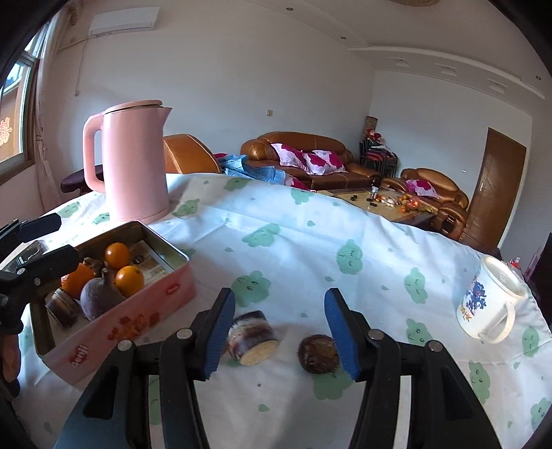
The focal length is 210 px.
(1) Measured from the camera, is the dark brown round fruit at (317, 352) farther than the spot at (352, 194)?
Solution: no
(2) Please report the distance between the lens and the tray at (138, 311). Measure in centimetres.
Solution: around 15.5 cm
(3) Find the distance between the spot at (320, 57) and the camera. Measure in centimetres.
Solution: around 247.8 cm
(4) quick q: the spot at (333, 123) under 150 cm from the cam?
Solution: no
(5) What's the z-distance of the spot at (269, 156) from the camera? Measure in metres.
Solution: around 2.389 m
